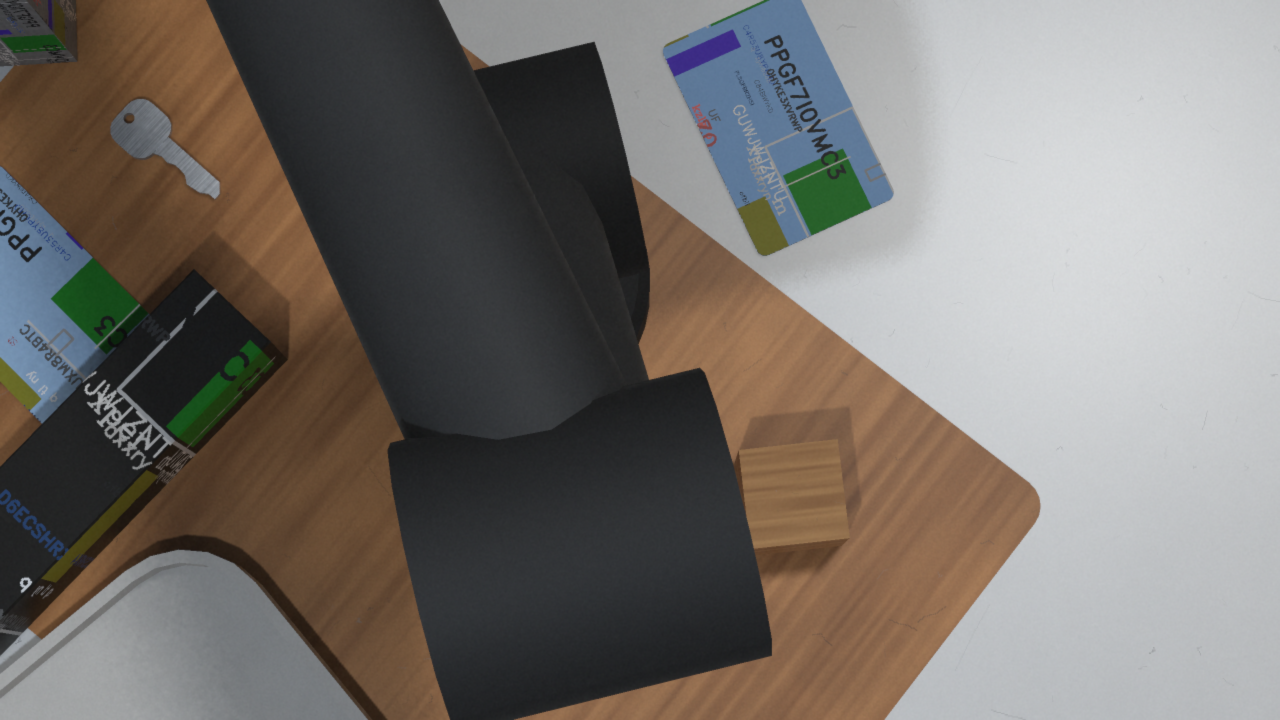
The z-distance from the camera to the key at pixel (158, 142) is 0.899 meters.
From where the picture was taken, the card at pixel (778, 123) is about 0.903 meters away.
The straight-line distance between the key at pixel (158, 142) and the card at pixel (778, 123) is 0.223 meters.
